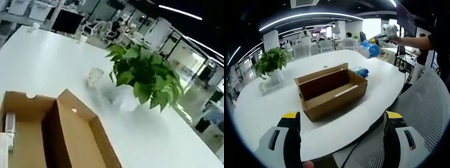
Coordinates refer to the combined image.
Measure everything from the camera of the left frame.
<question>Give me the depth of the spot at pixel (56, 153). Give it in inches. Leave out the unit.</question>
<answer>15.1</answer>
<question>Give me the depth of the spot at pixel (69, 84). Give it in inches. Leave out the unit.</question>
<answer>33.0</answer>
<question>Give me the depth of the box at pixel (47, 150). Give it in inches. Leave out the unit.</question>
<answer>16.8</answer>
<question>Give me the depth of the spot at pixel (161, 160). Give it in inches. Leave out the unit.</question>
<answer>23.6</answer>
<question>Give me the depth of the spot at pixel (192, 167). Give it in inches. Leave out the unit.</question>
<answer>25.4</answer>
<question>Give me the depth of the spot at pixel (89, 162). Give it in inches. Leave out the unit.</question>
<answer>15.1</answer>
